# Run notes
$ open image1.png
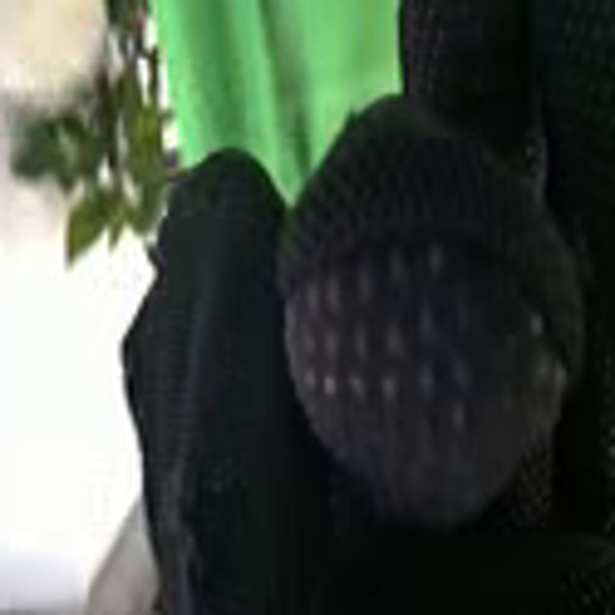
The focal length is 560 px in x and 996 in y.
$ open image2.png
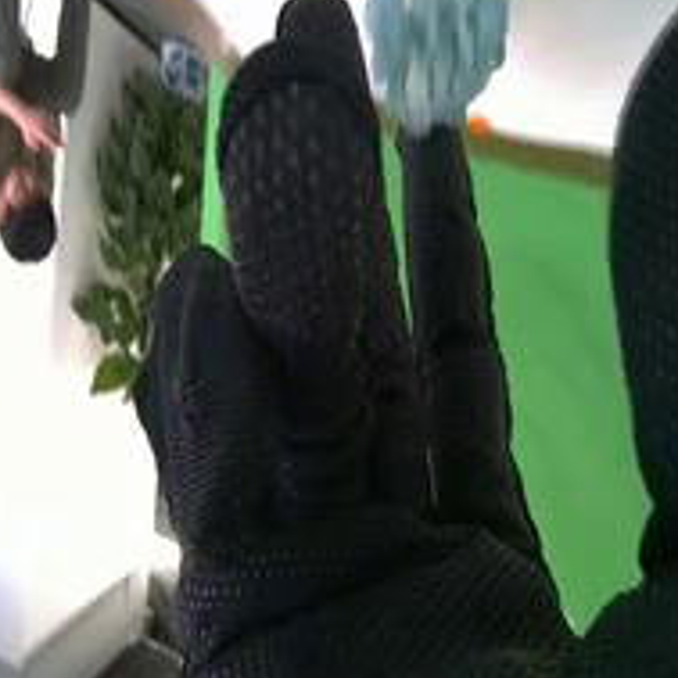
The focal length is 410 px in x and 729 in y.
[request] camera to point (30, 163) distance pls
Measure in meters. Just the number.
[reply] 1.85
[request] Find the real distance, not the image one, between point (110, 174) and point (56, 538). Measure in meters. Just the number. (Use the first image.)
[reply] 0.97
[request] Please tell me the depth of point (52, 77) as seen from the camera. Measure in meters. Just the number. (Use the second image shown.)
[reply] 1.86
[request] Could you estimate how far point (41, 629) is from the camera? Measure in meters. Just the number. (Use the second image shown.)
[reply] 2.43
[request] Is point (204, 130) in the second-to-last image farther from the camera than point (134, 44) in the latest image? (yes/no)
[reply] No.
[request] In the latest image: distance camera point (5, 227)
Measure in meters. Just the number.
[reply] 1.77
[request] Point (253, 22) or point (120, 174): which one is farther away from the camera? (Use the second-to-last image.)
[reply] point (120, 174)
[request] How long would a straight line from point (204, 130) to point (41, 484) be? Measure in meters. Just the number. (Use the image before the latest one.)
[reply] 1.89
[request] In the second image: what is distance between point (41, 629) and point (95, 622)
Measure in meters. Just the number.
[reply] 0.37
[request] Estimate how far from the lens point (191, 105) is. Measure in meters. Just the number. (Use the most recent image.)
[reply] 2.64
